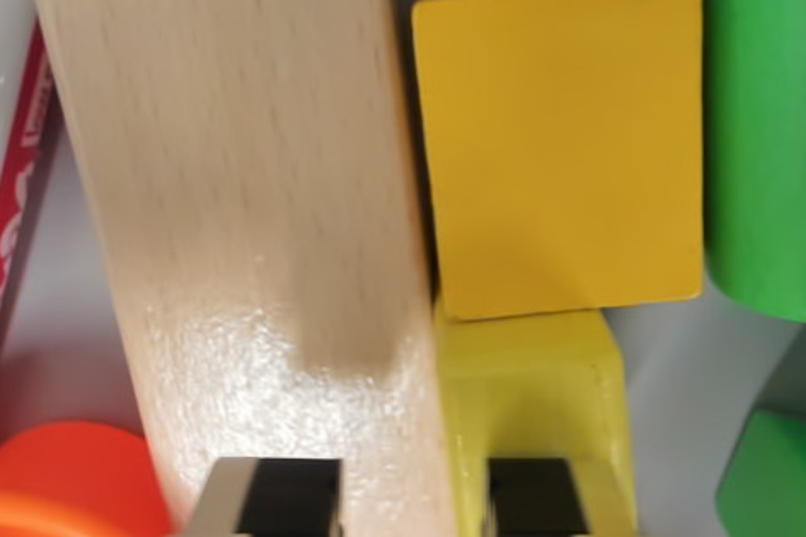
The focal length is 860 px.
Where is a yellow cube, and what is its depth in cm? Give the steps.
Pixel: (561, 91)
Edges: (428, 161), (701, 133)
Span in the image = √((701 - 428)² + (161 - 133)²) = 274 px
True span ≈ 3.3 cm
Depth = focal length × true span / span in the image = 860 × 3.3 / 274 = 10.4 cm
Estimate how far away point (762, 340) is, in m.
0.147
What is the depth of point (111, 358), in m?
0.147
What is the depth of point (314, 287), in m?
0.121
